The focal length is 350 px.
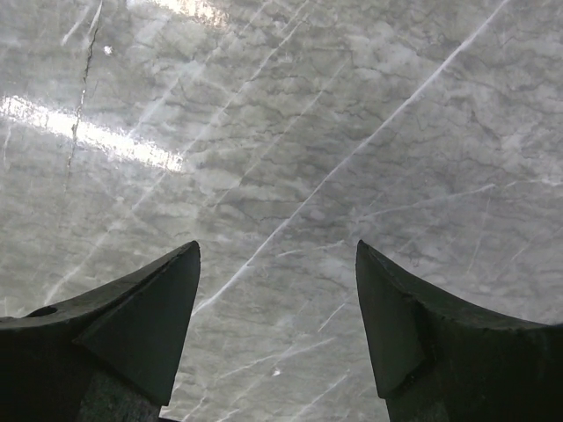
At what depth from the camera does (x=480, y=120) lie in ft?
0.693

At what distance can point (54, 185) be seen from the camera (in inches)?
8.10

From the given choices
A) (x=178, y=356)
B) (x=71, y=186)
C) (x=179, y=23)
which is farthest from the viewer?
(x=71, y=186)

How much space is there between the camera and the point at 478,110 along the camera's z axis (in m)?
0.209

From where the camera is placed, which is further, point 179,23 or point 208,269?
point 208,269

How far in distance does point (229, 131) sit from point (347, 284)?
13.2 centimetres

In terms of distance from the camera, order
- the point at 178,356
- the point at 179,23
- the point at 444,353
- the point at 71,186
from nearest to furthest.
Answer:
the point at 444,353 < the point at 178,356 < the point at 179,23 < the point at 71,186

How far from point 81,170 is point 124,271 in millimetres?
70

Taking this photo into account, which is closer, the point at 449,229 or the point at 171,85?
the point at 171,85

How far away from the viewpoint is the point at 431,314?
2.92 inches

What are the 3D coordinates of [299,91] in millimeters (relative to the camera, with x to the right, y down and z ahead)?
(6, -67, 198)

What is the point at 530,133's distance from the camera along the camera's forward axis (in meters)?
0.217

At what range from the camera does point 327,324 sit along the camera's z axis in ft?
0.842

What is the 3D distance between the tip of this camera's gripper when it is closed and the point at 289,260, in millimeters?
88

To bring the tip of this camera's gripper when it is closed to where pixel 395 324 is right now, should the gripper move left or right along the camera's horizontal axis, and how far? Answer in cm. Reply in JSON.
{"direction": "right", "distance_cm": 3.4}

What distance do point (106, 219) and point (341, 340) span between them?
0.187m

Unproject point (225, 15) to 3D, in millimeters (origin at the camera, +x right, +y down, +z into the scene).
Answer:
(-33, -103, 182)

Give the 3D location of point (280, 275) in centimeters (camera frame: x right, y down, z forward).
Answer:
(-0.6, 4.6, 23.9)

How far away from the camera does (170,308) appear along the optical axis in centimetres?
11.3

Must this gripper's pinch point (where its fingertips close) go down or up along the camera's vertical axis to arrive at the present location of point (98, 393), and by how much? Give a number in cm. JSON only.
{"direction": "down", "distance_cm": 2.1}

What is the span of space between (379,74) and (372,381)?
235mm

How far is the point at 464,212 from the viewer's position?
23.2 centimetres

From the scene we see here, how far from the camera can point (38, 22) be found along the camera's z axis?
176 mm

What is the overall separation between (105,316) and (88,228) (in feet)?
0.545

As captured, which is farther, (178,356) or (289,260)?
(289,260)

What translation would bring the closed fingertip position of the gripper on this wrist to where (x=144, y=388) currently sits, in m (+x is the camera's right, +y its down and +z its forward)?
(-0.034, 0.031, -0.055)

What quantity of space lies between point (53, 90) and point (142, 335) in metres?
0.164
